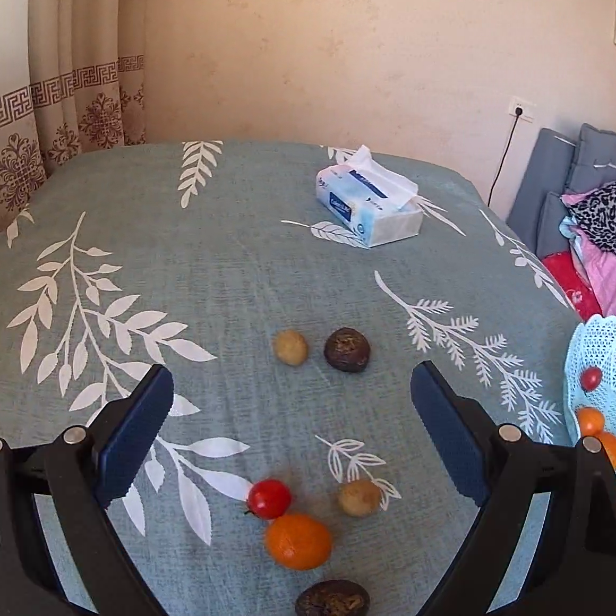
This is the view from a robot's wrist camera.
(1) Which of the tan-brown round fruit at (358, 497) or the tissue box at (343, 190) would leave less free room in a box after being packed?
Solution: the tissue box
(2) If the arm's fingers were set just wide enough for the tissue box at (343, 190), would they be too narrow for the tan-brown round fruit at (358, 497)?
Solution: no
